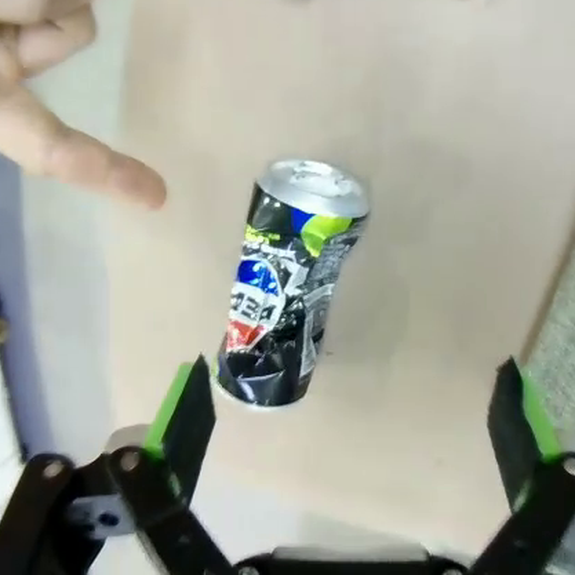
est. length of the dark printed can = 0.120 meters
